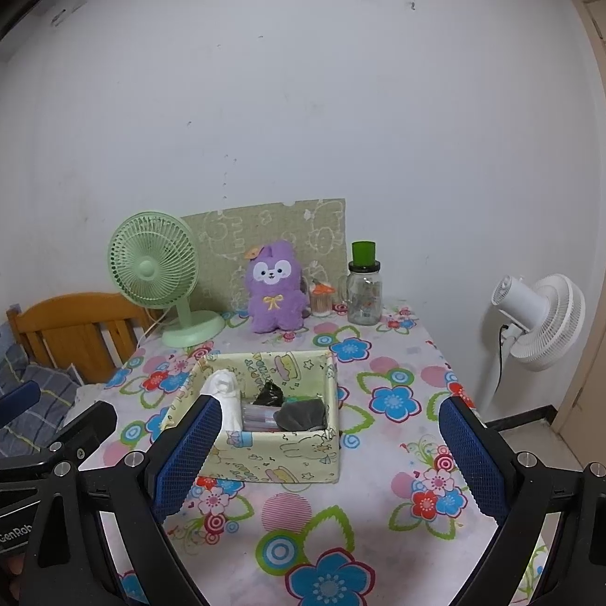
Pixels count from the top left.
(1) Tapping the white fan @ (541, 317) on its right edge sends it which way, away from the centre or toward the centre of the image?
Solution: Toward the centre
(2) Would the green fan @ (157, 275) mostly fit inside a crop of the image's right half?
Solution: No
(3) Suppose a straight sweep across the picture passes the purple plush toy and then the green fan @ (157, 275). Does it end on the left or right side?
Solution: Left
